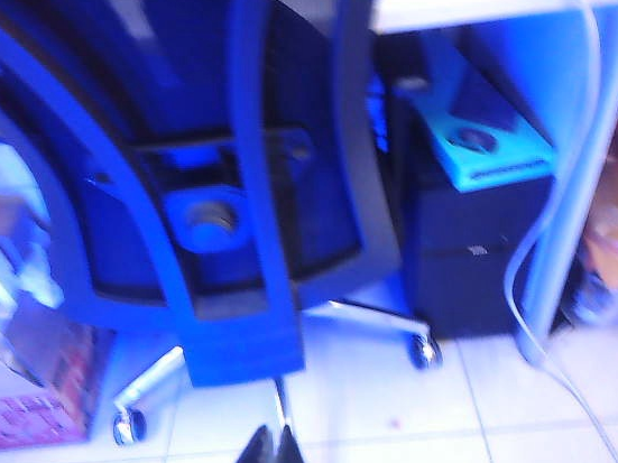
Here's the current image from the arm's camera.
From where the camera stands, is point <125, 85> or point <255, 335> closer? Point <125, 85>.
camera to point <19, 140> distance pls Around 50.4 centimetres.
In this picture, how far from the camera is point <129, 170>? Around 47.3 centimetres.
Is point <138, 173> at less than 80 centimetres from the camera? Yep.
